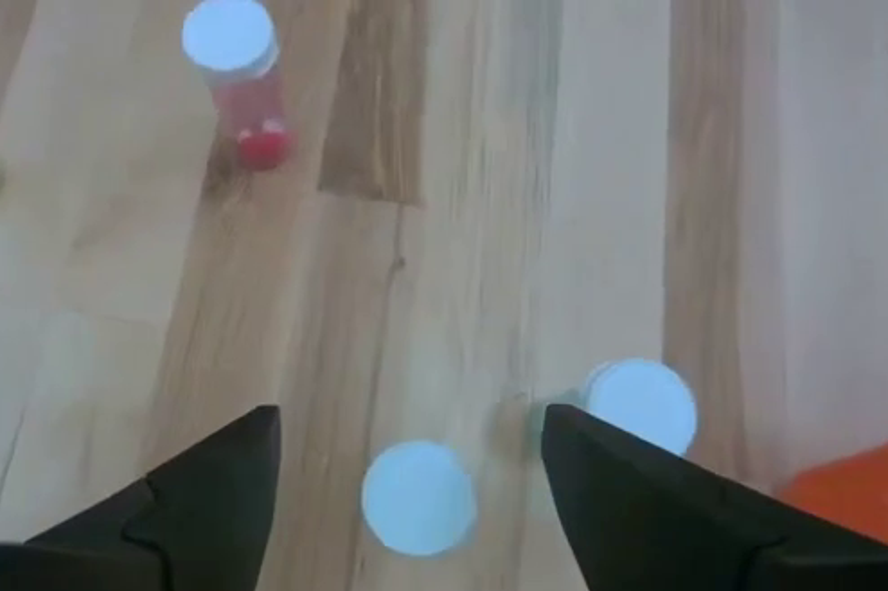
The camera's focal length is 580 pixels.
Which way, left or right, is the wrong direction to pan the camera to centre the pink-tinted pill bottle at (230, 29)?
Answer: Right.
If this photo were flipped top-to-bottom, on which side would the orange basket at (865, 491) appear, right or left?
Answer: Right.
